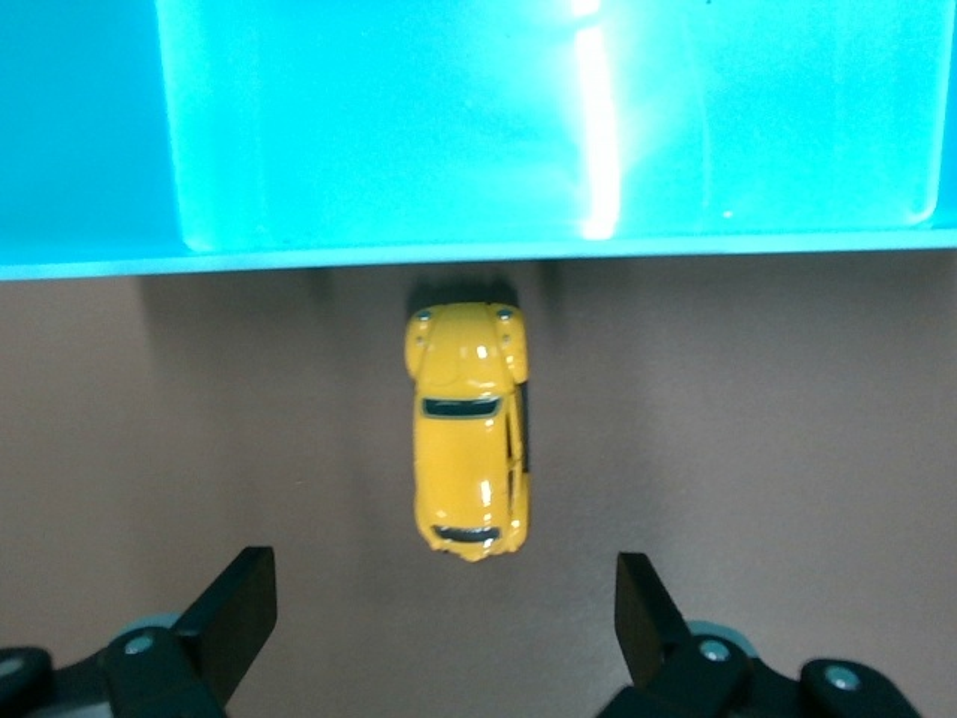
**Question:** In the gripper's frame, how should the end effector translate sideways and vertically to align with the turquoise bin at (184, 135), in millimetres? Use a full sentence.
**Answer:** The alignment correction needed for the turquoise bin at (184, 135) in the tool frame is 117 millimetres to the left and 153 millimetres up.

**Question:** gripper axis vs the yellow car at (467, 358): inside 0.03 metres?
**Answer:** no

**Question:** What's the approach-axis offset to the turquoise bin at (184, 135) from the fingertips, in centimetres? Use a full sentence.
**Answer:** In the gripper's forward direction, the gap from the tips to the turquoise bin at (184, 135) measures 9.5 centimetres.

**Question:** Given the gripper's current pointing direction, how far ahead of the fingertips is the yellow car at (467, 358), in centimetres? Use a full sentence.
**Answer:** Measured along the approach axis, the fingertips are short of the yellow car at (467, 358) by 6.2 centimetres.

